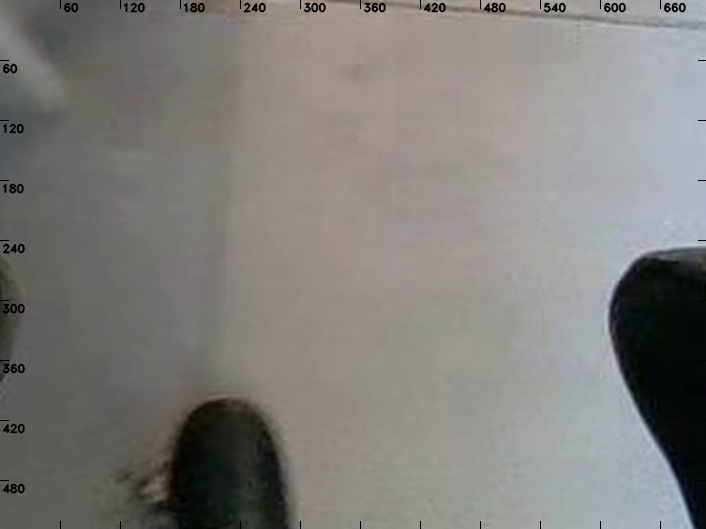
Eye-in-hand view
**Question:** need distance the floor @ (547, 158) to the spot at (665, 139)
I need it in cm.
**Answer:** around 7.6 centimeters

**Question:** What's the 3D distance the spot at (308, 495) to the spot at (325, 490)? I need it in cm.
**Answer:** around 1.1 centimeters

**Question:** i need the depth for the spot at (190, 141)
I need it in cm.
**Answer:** around 62.2 centimeters

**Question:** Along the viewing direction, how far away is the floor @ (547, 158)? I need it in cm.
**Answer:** around 64.4 centimeters

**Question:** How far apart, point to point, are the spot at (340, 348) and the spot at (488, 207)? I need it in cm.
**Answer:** around 12.7 centimeters

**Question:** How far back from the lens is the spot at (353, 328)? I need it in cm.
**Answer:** around 62.7 centimeters

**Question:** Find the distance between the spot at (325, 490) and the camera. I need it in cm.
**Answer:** around 62.1 centimeters

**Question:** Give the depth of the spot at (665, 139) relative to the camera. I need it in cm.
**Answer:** around 65.2 centimeters

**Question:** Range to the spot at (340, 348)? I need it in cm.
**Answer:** around 62.6 centimeters

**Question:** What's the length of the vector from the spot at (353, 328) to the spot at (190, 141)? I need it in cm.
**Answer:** around 15.5 centimeters

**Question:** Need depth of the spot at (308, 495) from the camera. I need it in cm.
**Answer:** around 61.9 centimeters

